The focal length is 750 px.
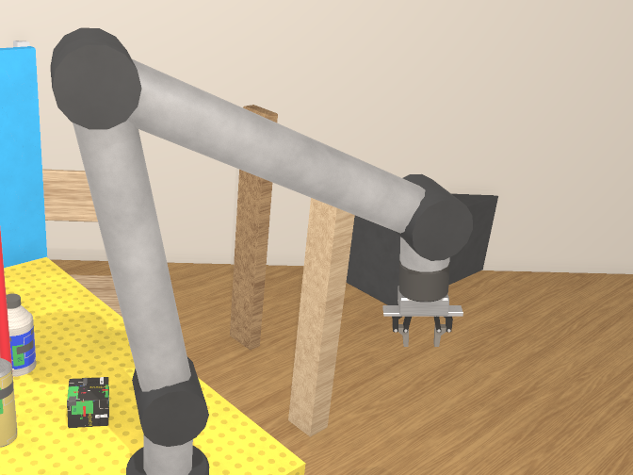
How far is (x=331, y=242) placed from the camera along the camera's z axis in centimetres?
234.8

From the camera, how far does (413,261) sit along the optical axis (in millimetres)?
1062

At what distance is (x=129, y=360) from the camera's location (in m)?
1.378

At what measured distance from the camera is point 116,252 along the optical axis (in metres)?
0.894

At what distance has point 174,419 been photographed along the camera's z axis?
998mm

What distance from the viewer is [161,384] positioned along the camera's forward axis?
3.235ft

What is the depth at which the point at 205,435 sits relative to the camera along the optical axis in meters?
1.211

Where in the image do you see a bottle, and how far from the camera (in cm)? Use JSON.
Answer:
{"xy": [18, 336], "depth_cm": 127.0}

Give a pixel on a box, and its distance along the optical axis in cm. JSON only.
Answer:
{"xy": [88, 402], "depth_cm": 118.0}

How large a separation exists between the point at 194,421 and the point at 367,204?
0.375m

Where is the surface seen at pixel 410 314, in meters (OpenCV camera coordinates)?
(0.137, 0.112, 1.103)

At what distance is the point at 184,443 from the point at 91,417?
250mm

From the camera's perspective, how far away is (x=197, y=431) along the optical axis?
1.018m

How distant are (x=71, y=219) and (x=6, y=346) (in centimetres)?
133.5

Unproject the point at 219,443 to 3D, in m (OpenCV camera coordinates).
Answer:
(-0.156, 0.330, 1.198)

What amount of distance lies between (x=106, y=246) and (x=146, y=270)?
0.055 meters
